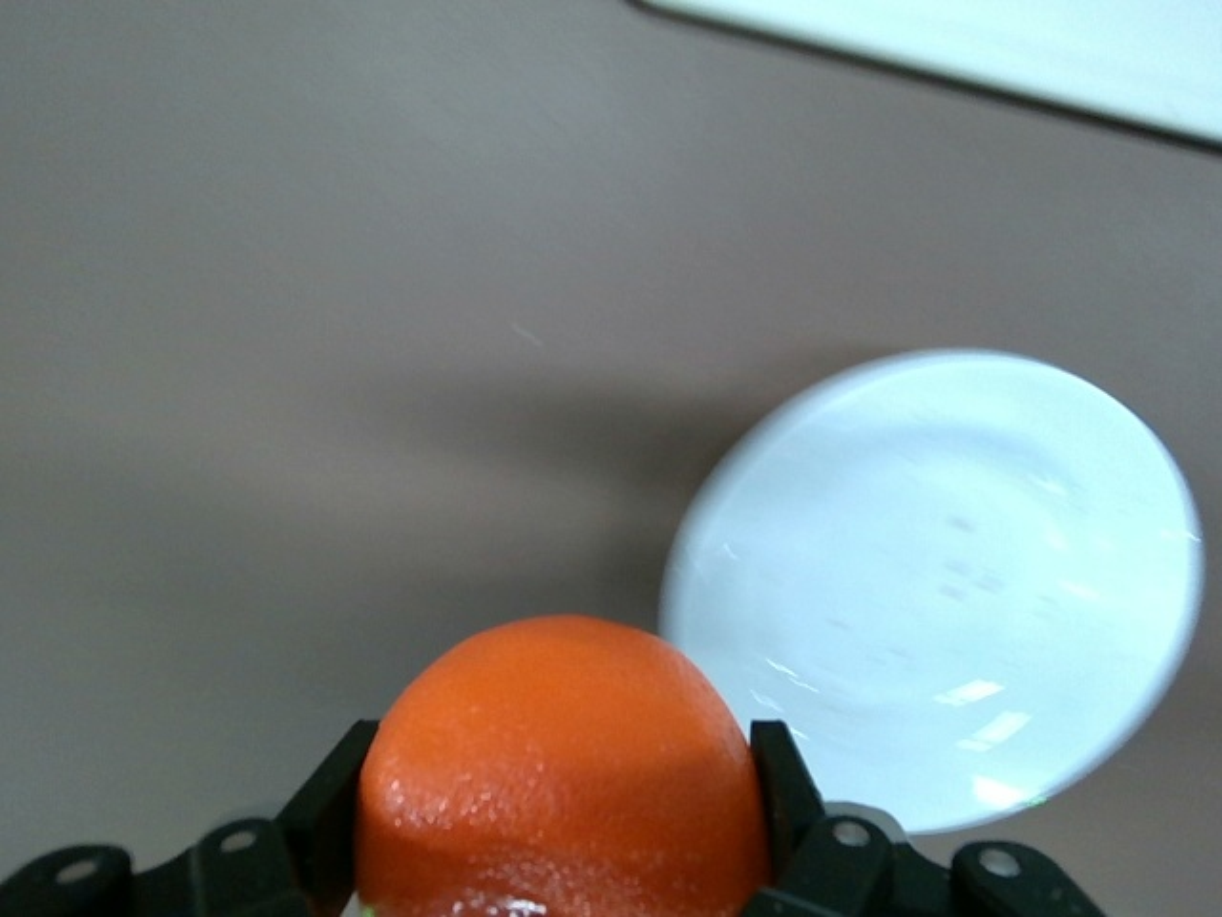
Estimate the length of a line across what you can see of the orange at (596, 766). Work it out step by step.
Actual size ~ 6.6 cm
Edges: (365, 766), (751, 766)
Apparent size = 751 - 365 = 386 px
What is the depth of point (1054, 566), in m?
0.325
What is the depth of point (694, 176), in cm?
28.9
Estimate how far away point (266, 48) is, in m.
0.270
